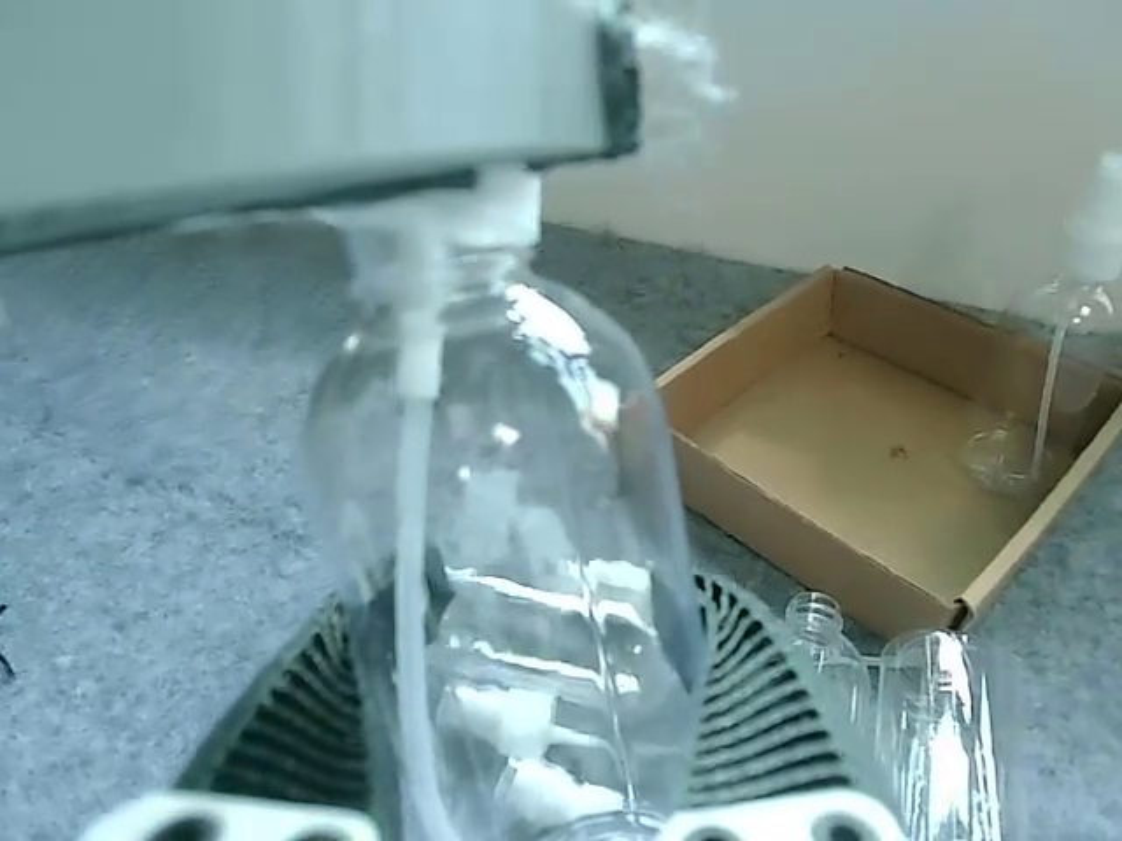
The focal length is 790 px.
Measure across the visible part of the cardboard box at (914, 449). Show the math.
True size ≈ 16.1 cm
Edges: (731, 327), (1040, 534)
Apparent size = √((1040 - 731)² + (534 - 327)²) = 372 px
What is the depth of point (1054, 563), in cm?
31.4
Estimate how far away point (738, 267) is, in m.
0.50
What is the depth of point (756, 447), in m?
0.37
